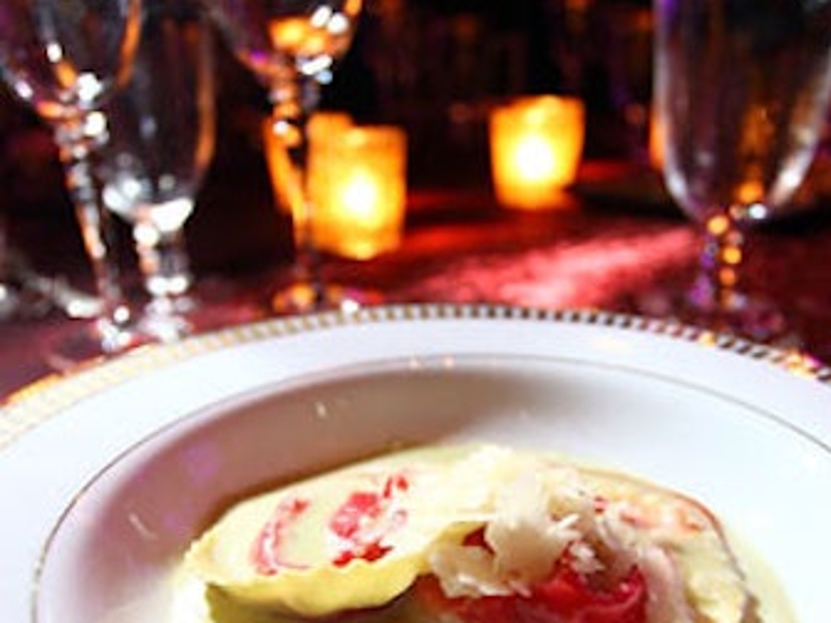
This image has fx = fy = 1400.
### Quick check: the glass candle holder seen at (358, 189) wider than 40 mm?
Yes

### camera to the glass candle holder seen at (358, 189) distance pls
The glass candle holder seen at (358, 189) lies at roughly 61.8 cm from the camera.

